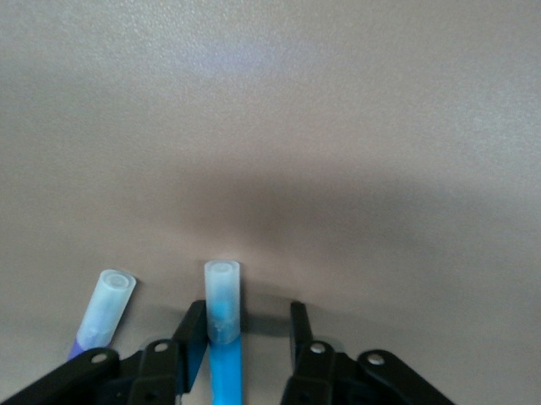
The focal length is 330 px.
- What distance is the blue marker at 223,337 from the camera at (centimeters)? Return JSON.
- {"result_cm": 14.2}
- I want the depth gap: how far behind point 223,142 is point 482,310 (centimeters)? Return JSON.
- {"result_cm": 2.2}
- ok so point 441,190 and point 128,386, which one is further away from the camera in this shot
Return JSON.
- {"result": "point 441,190"}
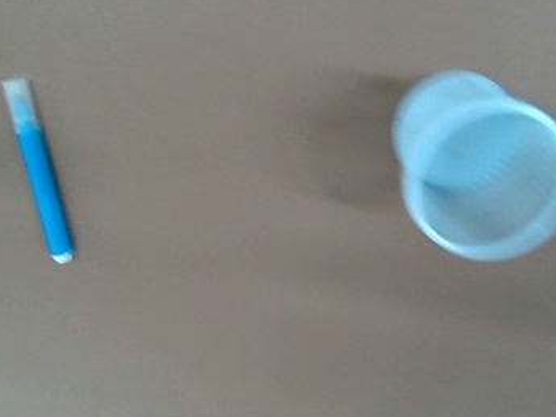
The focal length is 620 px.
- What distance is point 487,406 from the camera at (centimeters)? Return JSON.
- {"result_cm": 50.8}
